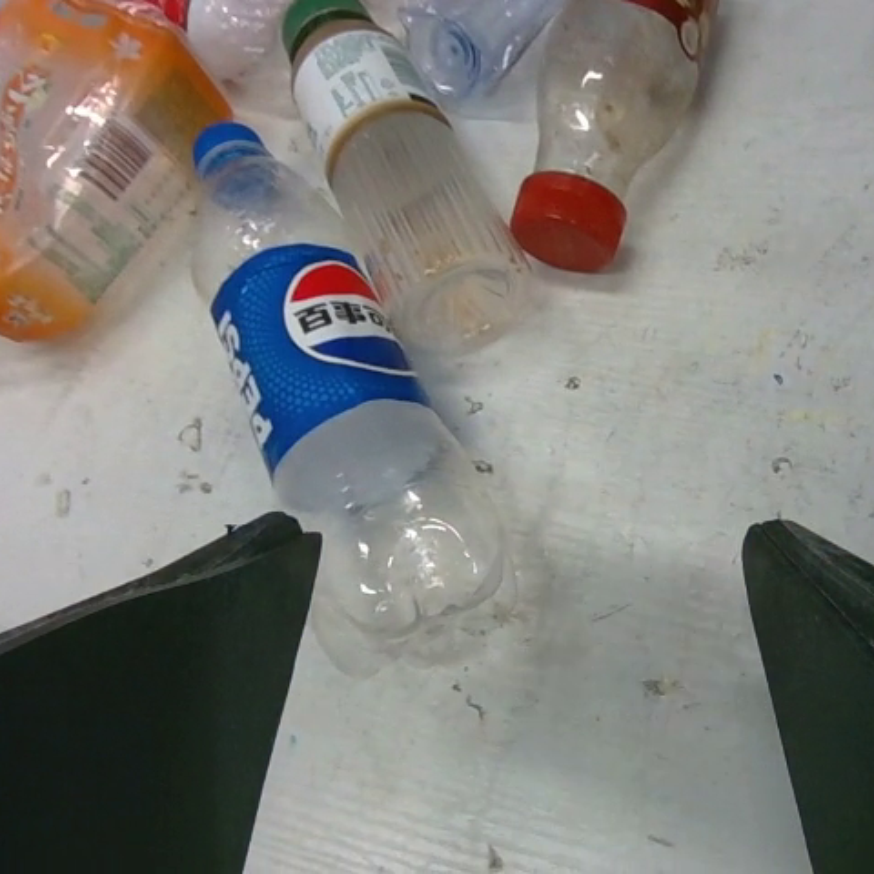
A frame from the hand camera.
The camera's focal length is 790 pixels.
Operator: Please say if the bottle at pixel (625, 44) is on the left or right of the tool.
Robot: right
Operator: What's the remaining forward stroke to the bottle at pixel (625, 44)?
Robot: 20.3 cm
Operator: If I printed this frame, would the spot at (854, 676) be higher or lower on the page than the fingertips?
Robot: lower
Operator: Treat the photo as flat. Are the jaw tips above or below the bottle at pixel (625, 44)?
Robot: below
